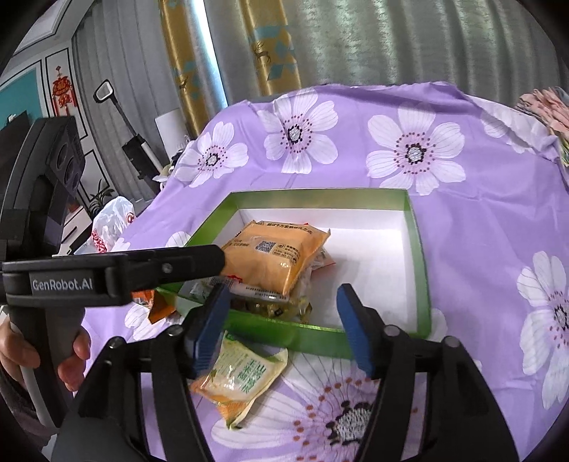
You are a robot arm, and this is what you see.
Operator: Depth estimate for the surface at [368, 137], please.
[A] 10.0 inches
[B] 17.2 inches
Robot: [B]
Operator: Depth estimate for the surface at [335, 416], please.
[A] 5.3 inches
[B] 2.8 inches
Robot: [A]
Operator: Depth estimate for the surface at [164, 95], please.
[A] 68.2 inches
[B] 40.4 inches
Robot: [B]
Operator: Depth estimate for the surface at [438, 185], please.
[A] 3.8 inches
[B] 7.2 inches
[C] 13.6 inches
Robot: [C]
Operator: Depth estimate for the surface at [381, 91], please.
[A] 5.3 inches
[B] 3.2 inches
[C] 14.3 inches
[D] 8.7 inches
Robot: [C]
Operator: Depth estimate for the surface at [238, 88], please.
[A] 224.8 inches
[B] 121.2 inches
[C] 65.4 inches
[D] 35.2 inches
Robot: [D]
